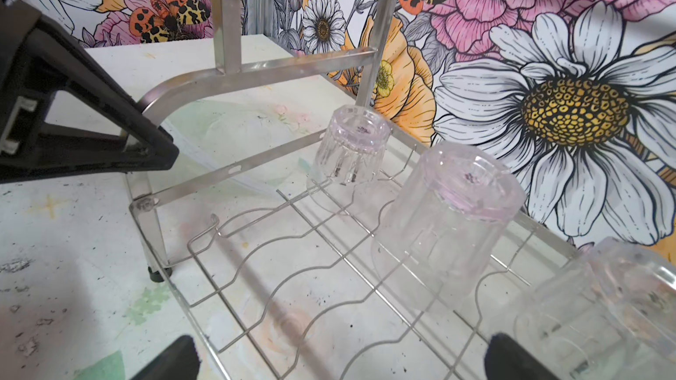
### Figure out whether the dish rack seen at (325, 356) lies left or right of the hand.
Left.

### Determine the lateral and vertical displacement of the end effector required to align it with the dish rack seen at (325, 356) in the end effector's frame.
1 cm to the left, then 13 cm down.

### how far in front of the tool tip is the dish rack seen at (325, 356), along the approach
Roughly 9 cm.

